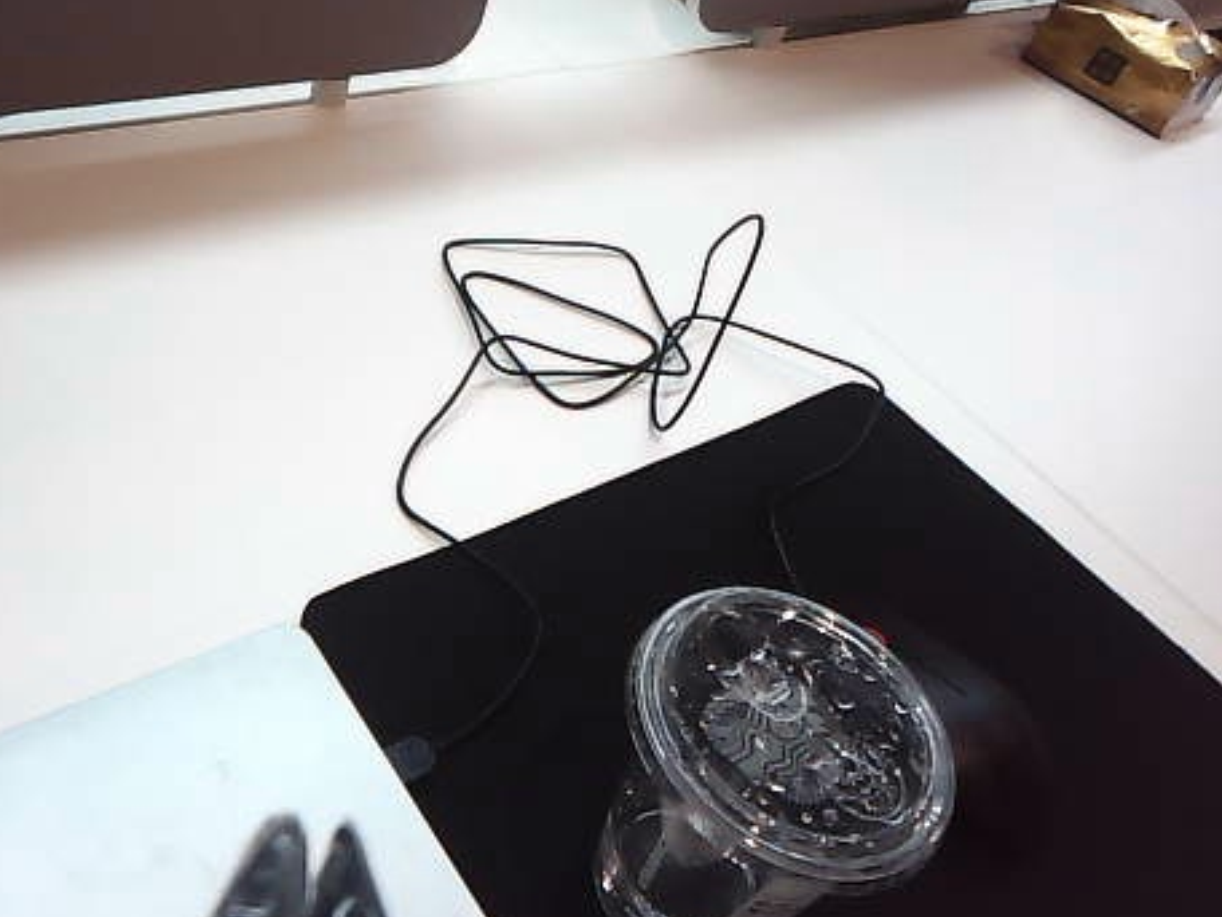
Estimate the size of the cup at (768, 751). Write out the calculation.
Actual size ≈ 11.0 cm
Opposite edges: (604, 830), (914, 682)
Apparent size = √((914 - 604)² + (830 - 682)²) = 344 px
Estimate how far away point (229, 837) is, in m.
0.393
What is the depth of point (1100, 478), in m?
0.659
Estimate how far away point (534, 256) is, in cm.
70.7
